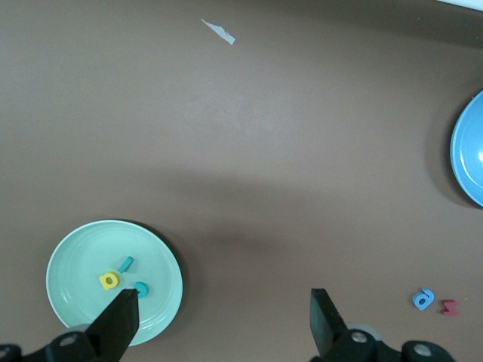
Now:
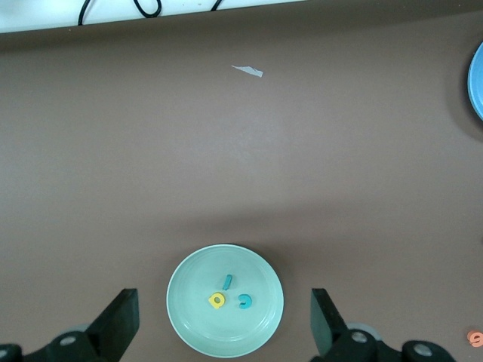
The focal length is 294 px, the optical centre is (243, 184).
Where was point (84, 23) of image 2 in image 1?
out of view
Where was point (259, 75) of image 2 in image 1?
[230, 42]
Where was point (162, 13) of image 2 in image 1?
out of view
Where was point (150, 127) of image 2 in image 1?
[84, 61]
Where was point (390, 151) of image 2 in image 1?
[348, 177]
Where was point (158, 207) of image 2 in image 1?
[69, 158]
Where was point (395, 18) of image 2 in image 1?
[404, 27]
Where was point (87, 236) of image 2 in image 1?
out of view
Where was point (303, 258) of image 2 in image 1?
[217, 262]
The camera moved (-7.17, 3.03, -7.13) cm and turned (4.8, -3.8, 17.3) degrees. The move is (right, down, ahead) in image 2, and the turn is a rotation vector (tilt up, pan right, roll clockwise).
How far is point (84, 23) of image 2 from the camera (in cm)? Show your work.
Same point in image 1: out of view, so can't triangulate
Depth by eye ≈ 50.0 cm
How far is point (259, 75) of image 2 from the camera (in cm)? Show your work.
Same point in image 1: (230, 42)
Lens distortion: small
With the camera's turn undone = (230, 42) rotated by (-4.8, 3.8, -17.3) degrees = (213, 78)
Disparity in x = 213 − 259 = -46 px
Pixels from centre = 213 − 243 = -30 px
Depth = (focal length × move right − pixels from centre × move ahead) ÷ disparity = (294 × (-7.17) − (-30) × (-7.13)) ÷ (-46) = (-2107.98 − 213.9) ÷ (-46) = -2321.88 ÷ (-46) = 50.5 cm
